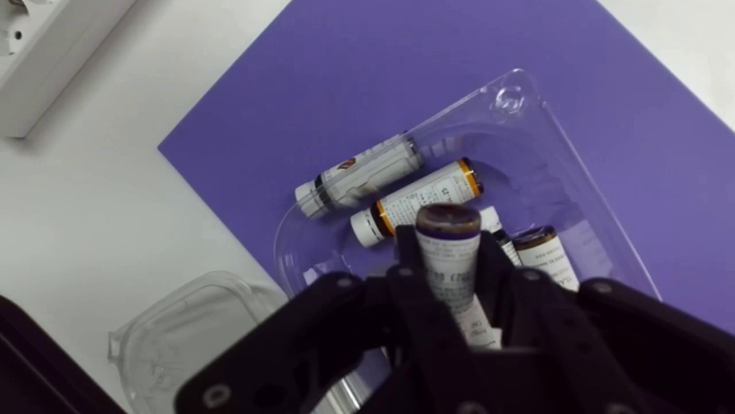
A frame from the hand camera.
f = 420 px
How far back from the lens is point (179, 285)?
Approx. 11.6 inches.
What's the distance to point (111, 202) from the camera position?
Approx. 11.8 inches.
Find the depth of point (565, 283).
Approx. 9.3 inches.
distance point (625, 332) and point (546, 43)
Approx. 7.5 inches.
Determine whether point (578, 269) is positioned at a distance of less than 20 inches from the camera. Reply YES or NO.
YES.
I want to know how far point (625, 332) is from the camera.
Approx. 4.5 inches.
